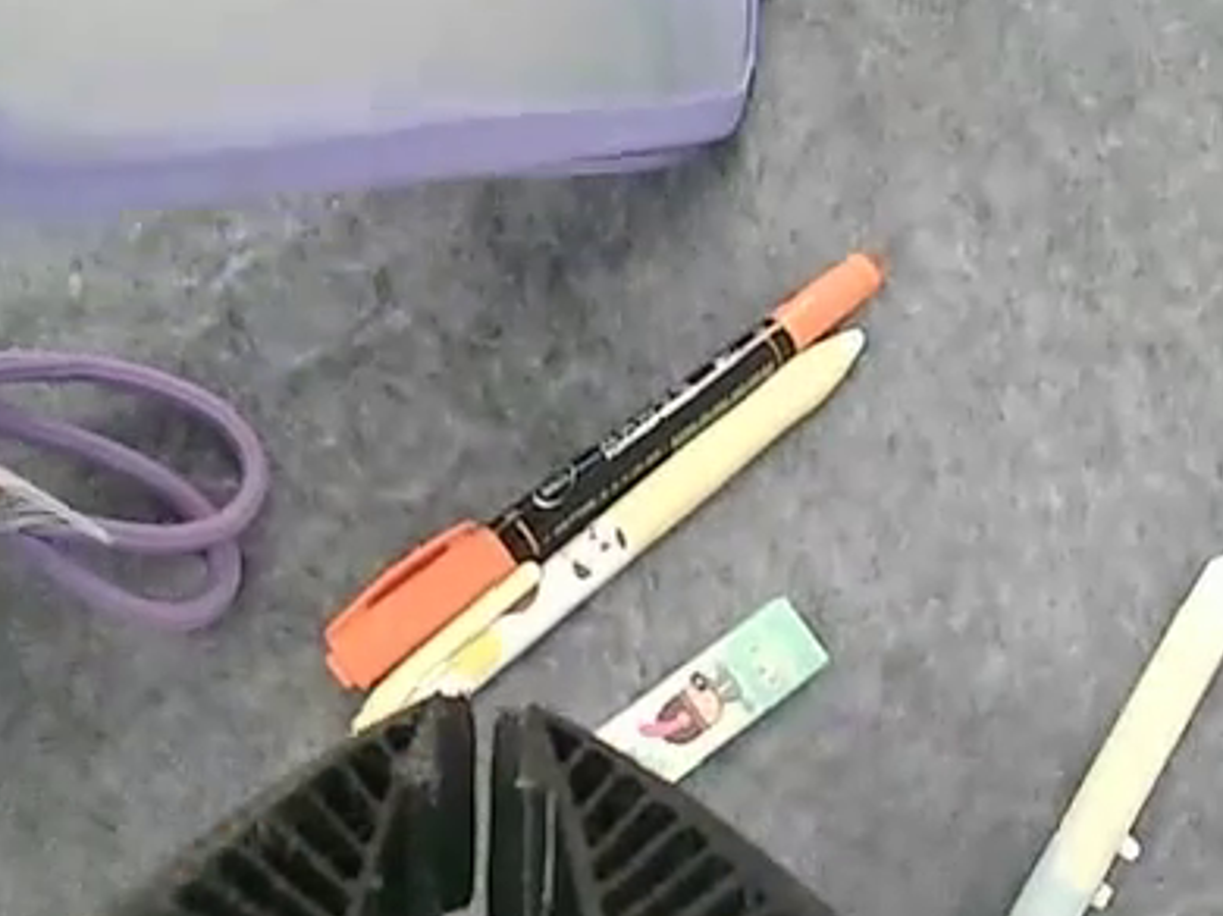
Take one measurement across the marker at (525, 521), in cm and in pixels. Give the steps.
True span ≈ 14.2 cm
Opposite edges: (330, 662), (880, 266)
Span in the image = √((880 - 330)² + (662 - 266)²) = 678 px
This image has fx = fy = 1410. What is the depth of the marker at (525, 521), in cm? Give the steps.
Depth = focal length × true span / span in the image = 1410 × 14.2 / 678 = 29.5 cm
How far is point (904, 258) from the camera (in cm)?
31.3
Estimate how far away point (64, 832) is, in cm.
26.5
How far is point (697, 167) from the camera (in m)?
0.31
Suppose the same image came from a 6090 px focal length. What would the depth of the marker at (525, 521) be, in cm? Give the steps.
Depth = focal length × true span / span in the image = 6090 × 14.2 / 678 = 127.5 cm
